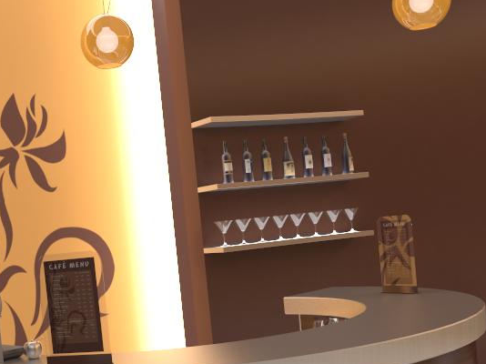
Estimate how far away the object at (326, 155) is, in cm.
586.1
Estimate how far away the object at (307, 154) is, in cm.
580.5
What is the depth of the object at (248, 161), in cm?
560.4
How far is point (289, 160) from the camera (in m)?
5.709
